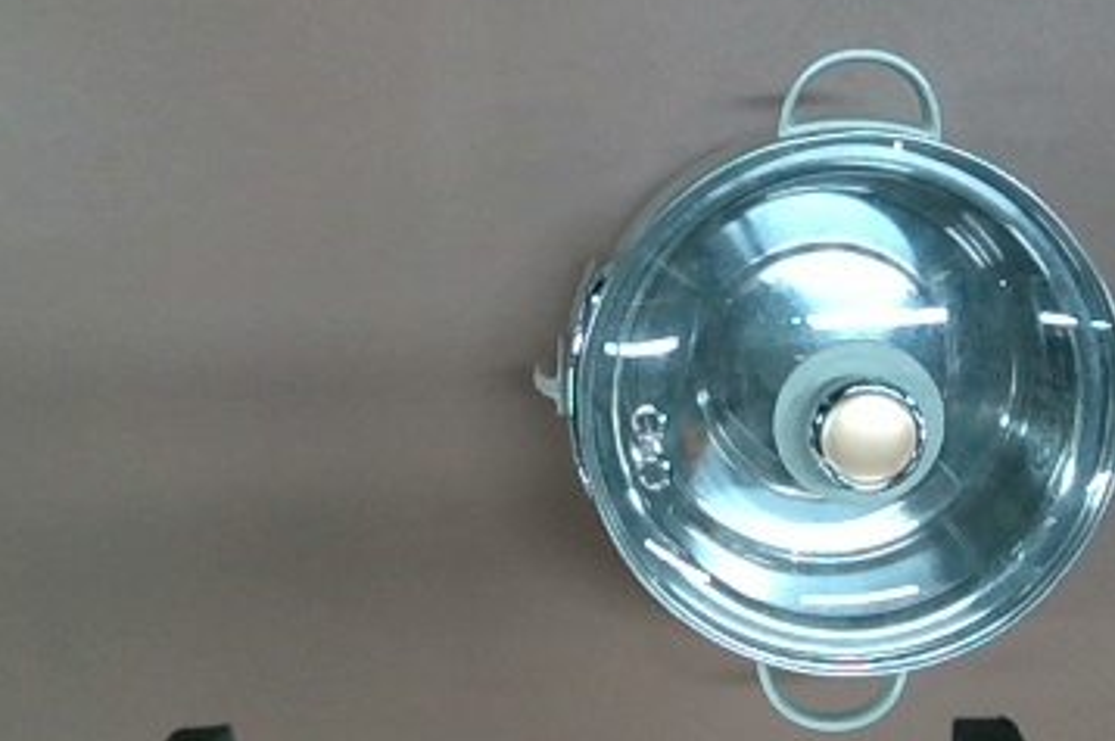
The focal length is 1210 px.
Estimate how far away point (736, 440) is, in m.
0.60
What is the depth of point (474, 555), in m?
0.67
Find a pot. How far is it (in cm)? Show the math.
Pixel: (839, 384)
Edge pixels: (643, 584), (1053, 215)
Span in pixels = √((1053 − 643)² + (584 − 215)²) = 552 px
Real span ≈ 24.1 cm
Depth = focal length × real span ÷ span in pixels = 1210 × 24.1 ÷ 552 = 52.8 cm
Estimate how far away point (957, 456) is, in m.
0.59
